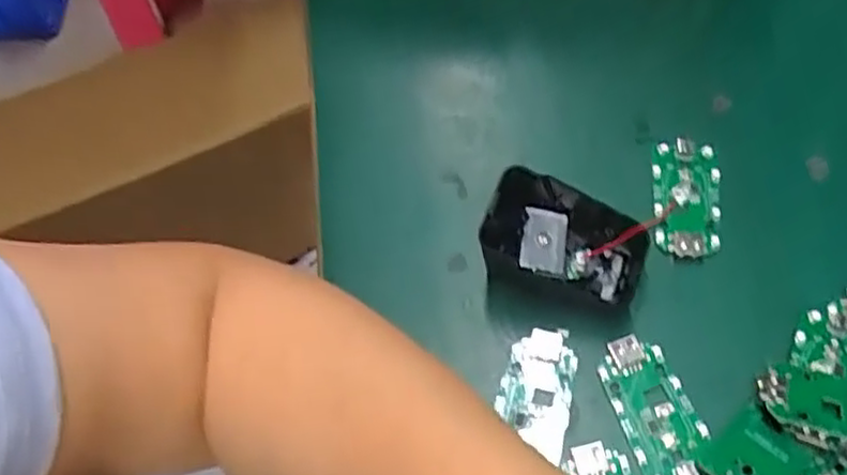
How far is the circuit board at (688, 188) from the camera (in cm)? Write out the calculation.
Endpoints: (685, 138), (688, 261)
Real span: about 5.8 cm
Apparent span = sqrt((688 - 685)^2 + (261 - 138)^2) = 123 px
Focal length: about 760 px
Distance from the camera = focal length * real span / apparent span = 760 * 5.8 / 123 = 35.8 cm
